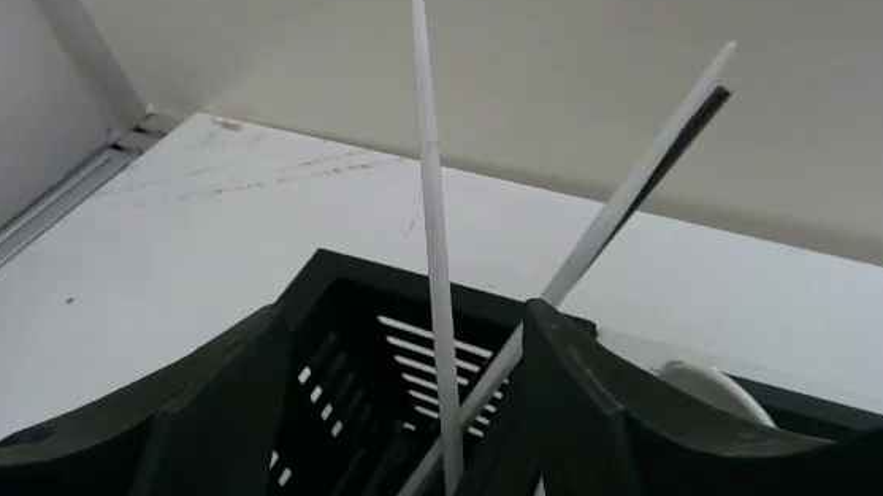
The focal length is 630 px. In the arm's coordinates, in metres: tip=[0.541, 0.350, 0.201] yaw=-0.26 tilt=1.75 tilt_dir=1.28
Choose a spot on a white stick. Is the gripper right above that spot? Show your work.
White stick: pixel (447, 460)
Where the gripper would land: (443, 441)
Error right in the image: about 0.000 m
Error up in the image: about -0.005 m
Image right, in the arm's axes = (cos(yaw), sin(yaw)) = (cos(-0.26), sin(-0.26)) = (0.966, -0.257)
Image up, in the arm's axes = (-sin(yaw), cos(yaw)) = (0.257, 0.966)
Move = error right * image right + error up * image up = 0.000 * (0.966, -0.257) + (-0.005) * (0.257, 0.966) = (-0.001, -0.005) m
Target = tip + move = (0.541, 0.350) + (-0.001, -0.005) = (0.540, 0.345) m
Length of the move = sqrt((-0.001)^2 + (-0.005)^2) = 0.005 m
Lined up (within 0.02 m)? 0.005 < 0.02, so yes
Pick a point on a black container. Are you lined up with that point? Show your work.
Black container: pixel (359, 420)
Where the gripper would land: (443, 441)
Error right in the image: about -0.042 m
Error up in the image: about 0.047 m
Image right, in the arm's axes = (cos(yaw), sin(yaw)) = (cos(-0.26), sin(-0.26)) = (0.966, -0.257)
Image up, in the arm's axes = (-sin(yaw), cos(yaw)) = (0.257, 0.966)
Move = error right * image right + error up * image up = -0.042 * (0.966, -0.257) + 0.047 * (0.257, 0.966) = (-0.028, 0.056) m
Target = tip + move = (0.541, 0.350) + (-0.028, 0.056) = (0.513, 0.406) m
Length of the move = sqrt((-0.028)^2 + 0.056^2) = 0.063 m
Lined up (within 0.02 m)? 0.063 >= 0.02, so no
